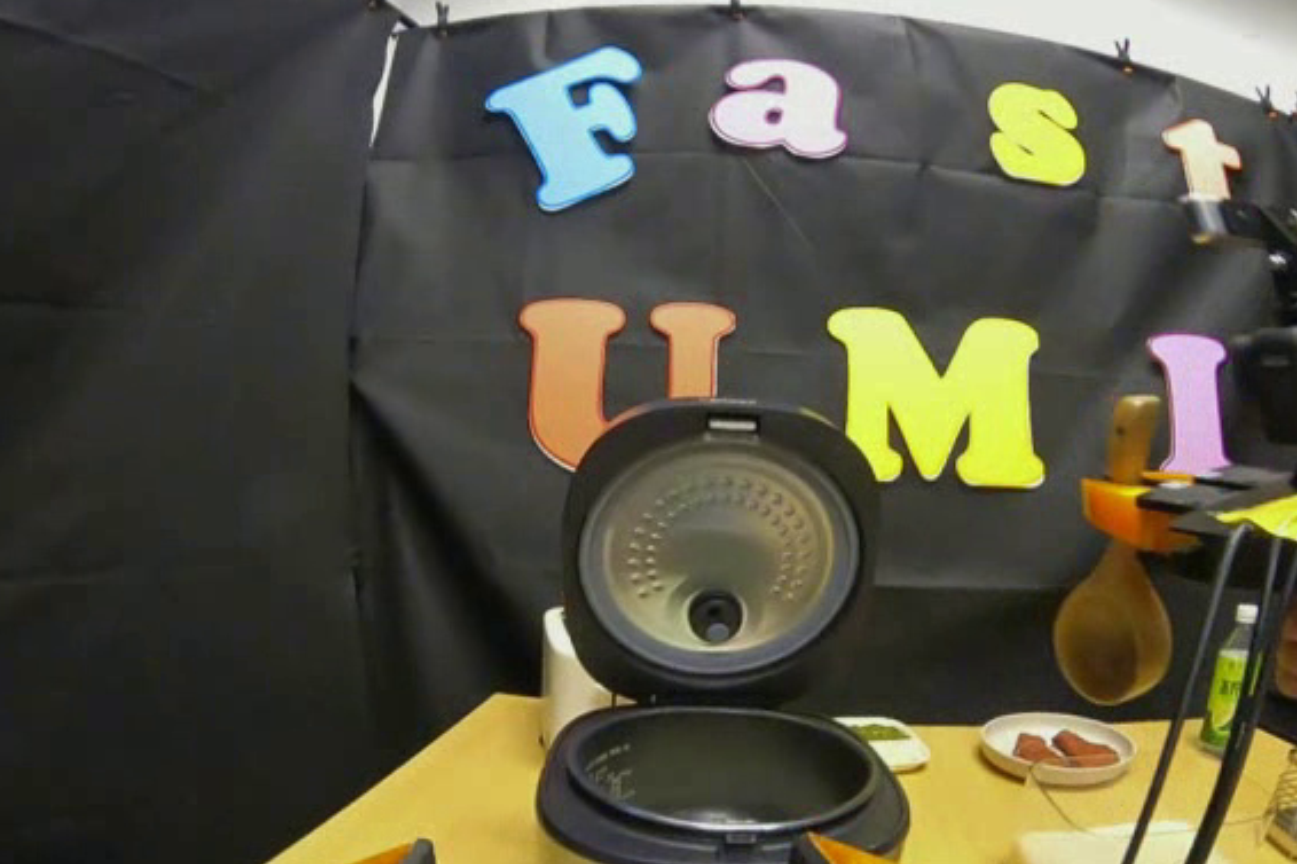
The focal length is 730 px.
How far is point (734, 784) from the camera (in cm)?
51.7
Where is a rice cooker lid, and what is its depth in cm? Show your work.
Position in the image: (722, 480)
Edge pixels: (568, 544), (870, 557)
Apparent size = √((870 - 568)² + (557 - 544)²) = 302 px
Actual size ≈ 20.9 cm
Distance = focal length · actual size / apparent size = 730 · 20.9 / 302 = 50.5 cm
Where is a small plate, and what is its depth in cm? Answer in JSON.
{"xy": [1009, 727], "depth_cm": 81.8}
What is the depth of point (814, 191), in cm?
100.4
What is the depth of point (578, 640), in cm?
52.1
